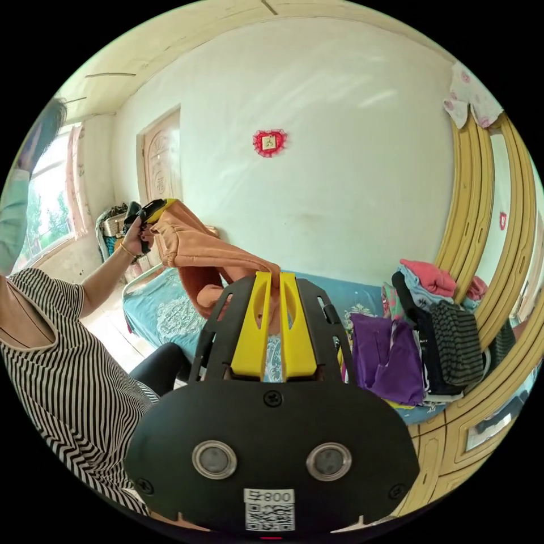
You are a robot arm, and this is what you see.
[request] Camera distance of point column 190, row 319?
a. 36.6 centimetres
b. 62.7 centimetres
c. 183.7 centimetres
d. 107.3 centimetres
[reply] d
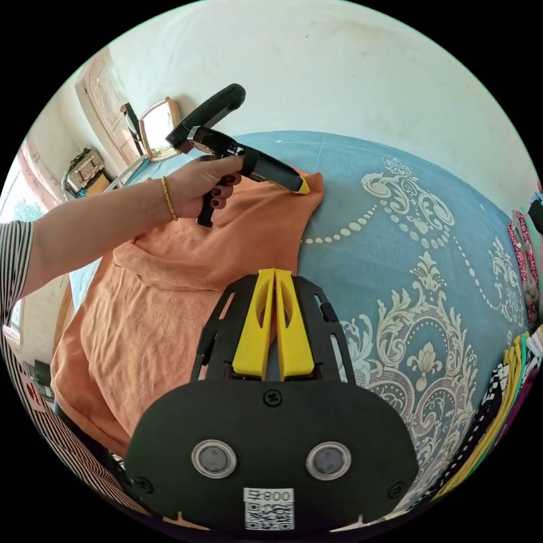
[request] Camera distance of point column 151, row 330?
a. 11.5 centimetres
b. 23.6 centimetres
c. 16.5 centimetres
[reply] b
